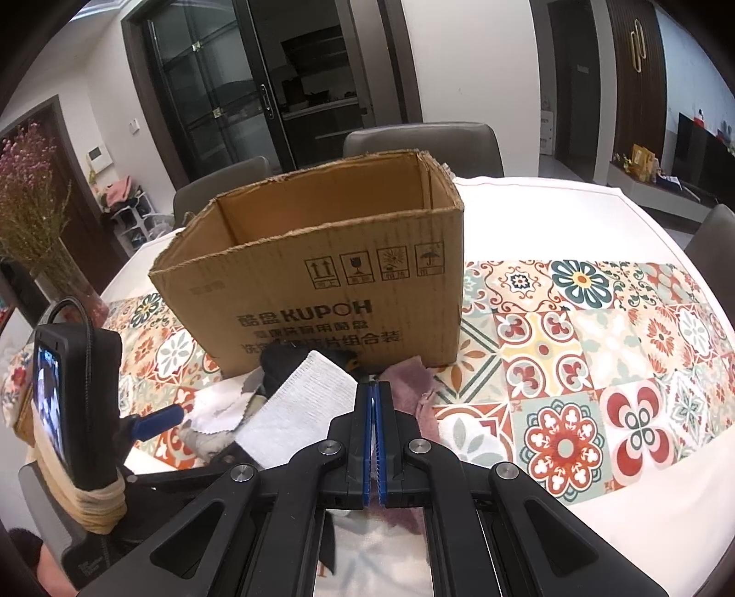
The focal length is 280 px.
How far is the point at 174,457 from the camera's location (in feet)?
0.737

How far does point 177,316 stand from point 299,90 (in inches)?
151.31

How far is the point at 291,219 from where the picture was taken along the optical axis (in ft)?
0.957

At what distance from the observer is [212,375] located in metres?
0.293

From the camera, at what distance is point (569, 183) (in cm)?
48.0

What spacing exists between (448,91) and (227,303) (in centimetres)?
134.7

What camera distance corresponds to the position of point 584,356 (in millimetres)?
223

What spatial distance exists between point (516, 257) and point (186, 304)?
37.4cm

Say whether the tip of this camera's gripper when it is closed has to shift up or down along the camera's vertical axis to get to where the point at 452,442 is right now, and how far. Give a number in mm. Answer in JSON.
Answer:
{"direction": "down", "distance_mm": 64}

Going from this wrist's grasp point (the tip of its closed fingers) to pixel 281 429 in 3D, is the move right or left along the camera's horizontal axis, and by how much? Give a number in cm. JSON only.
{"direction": "left", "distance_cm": 5.5}

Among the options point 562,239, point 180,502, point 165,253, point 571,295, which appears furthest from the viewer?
point 562,239

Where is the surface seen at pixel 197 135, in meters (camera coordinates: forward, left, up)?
(1.248, 1.084, 1.127)

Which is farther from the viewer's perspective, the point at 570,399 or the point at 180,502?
the point at 570,399

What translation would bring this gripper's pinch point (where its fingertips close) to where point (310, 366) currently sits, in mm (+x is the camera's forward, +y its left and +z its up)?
(44, 39, 5)

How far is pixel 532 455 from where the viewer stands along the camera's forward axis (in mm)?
180

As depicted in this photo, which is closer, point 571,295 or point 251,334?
point 251,334

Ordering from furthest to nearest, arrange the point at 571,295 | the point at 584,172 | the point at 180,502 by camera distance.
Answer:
1. the point at 584,172
2. the point at 571,295
3. the point at 180,502

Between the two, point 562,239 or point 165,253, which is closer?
point 165,253

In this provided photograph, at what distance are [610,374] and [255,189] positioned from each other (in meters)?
0.414

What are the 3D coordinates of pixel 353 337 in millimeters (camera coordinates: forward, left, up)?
(214, 13, -16)

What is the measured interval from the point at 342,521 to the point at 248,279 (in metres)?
0.189

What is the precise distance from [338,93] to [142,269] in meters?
3.340

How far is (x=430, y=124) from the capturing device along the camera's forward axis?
0.544 metres

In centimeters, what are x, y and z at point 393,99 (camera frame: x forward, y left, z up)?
(116.5, -11.6, 113.9)

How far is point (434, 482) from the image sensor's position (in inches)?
2.53

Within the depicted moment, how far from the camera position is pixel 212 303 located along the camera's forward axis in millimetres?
187

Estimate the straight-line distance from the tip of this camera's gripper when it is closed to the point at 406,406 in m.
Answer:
0.088
